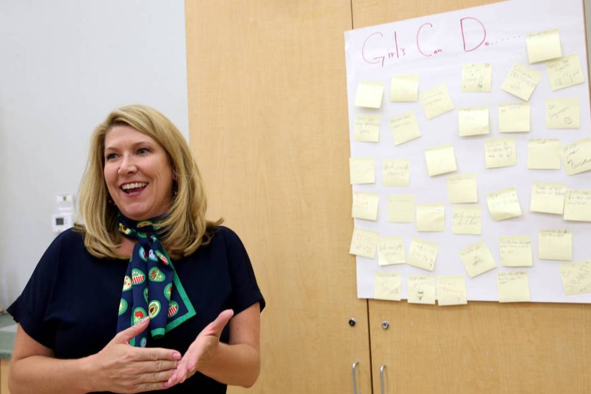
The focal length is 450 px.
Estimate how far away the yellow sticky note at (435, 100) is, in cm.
139.4
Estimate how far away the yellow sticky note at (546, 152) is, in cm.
128.4
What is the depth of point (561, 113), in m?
1.267
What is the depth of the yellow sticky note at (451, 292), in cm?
137.0
